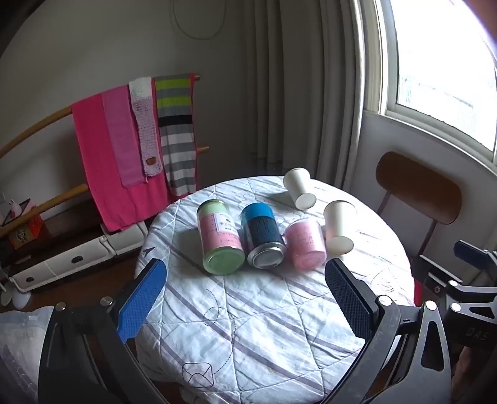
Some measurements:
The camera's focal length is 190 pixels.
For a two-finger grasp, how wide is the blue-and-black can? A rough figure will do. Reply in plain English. The span of the blue-and-black can from edge to edge is 6 cm.
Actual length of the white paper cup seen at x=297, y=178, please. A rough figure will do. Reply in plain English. At its longest, the white paper cup seen at x=297, y=178 measures roughly 10 cm.
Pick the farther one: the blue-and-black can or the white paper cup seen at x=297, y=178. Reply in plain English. Out of the blue-and-black can and the white paper cup seen at x=297, y=178, the one further from the camera is the white paper cup.
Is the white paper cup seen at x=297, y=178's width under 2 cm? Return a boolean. False
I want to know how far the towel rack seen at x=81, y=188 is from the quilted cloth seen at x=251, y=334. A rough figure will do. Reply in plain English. distance from the towel rack seen at x=81, y=188 to the quilted cloth seen at x=251, y=334 is roughly 110 cm
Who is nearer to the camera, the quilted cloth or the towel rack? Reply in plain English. Of the towel rack and the quilted cloth, the one nearer the lens is the quilted cloth.
